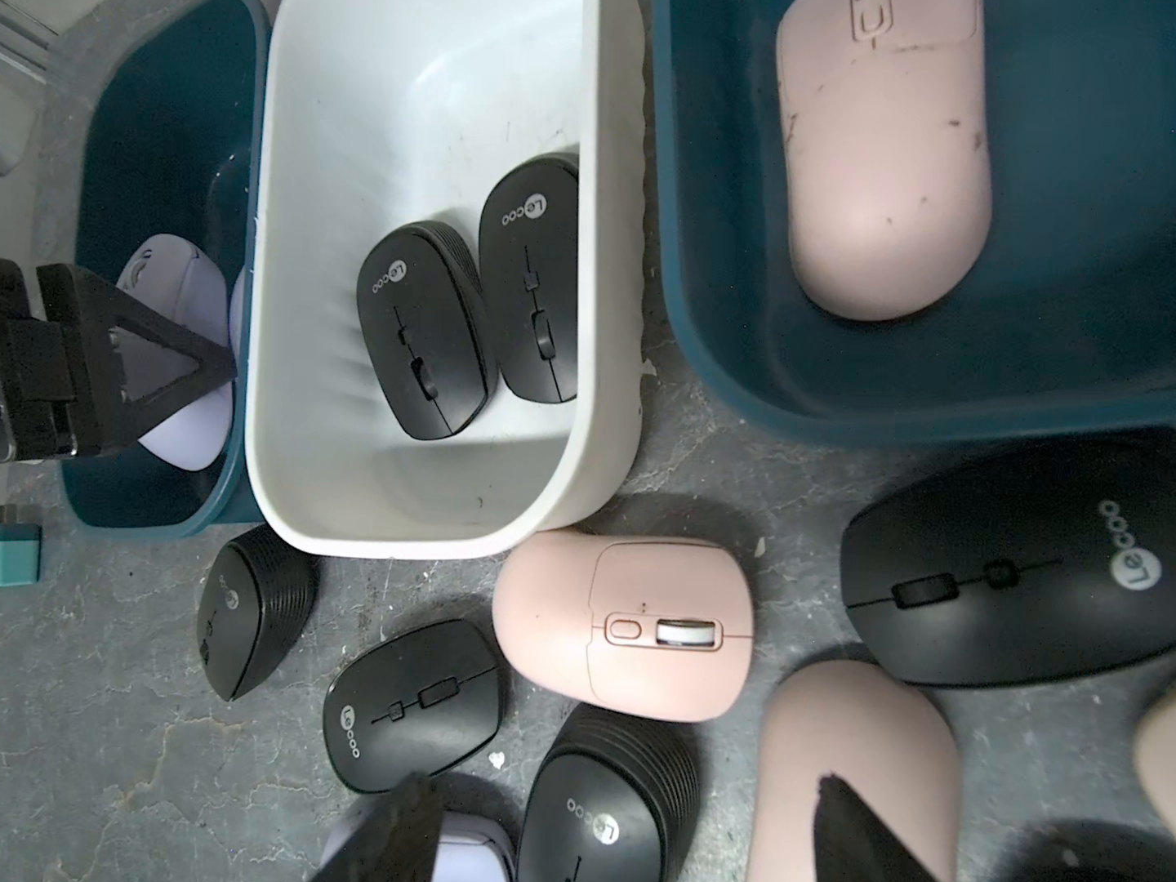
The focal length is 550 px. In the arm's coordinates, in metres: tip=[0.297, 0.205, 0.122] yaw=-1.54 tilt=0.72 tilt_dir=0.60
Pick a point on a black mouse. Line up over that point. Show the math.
Black mouse: at (613, 795)
Where the gripper would land: (767, 679)
Offset right in the picture ≈ -0.046 m
Offset up in the picture ≈ -0.035 m
Picture right, in the arm's axes = (cos(yaw), sin(yaw)) = (cos(-1.54), sin(-1.54)) = (0.031, -1.000)
Picture up, in the arm's axes = (-sin(yaw), cos(yaw)) = (1.000, 0.031)
Move = offset right × picture right + offset up × picture up = -0.046 × (0.031, -1.000) + (-0.035) × (1.000, 0.031) = (-0.036, 0.045) m
New position = tip + move = (0.297, 0.205) + (-0.036, 0.045) = (0.261, 0.250) m
Length of the move = √((-0.036)² + 0.045²) = 0.058 m
Lined up before the move (within 0.02 m)? 0.058 ≥ 0.02, so no
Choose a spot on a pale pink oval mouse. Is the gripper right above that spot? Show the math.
Pale pink oval mouse: at (619, 617)
Where the gripper would land: (767, 679)
Offset right in the picture ≈ -0.041 m
Offset up in the picture ≈ 0.020 m
Picture right, in the arm's axes = (cos(yaw), sin(yaw)) = (cos(-1.54), sin(-1.54)) = (0.031, -1.000)
Picture up, in the arm's axes = (-sin(yaw), cos(yaw)) = (1.000, 0.031)
Move = offset right × picture right + offset up × picture up = -0.041 × (0.031, -1.000) + 0.020 × (1.000, 0.031) = (0.019, 0.042) m
New position = tip + move = (0.297, 0.205) + (0.019, 0.042) = (0.316, 0.247) m
Length of the move = √(0.019² + 0.042²) = 0.046 m
Lined up (within 0.02 m)? 0.046 ≥ 0.02, so no
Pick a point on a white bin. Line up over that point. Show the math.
White bin: at (423, 93)
Where the gripper would land: (767, 679)
Offset right in the picture ≈ -0.161 m
Offset up in the picture ≈ 0.255 m
Picture right, in the arm's axes = (cos(yaw), sin(yaw)) = (cos(-1.54), sin(-1.54)) = (0.031, -1.000)
Picture up, in the arm's axes = (-sin(yaw), cos(yaw)) = (1.000, 0.031)
Move = offset right × picture right + offset up × picture up = -0.161 × (0.031, -1.000) + 0.255 × (1.000, 0.031) = (0.250, 0.169) m
New position = tip + move = (0.297, 0.205) + (0.250, 0.169) = (0.547, 0.374) m
Length of the move = √(0.250² + 0.169²) = 0.302 m
Lined up before the move (within 0.02 m)? 0.302 ≥ 0.02, so no
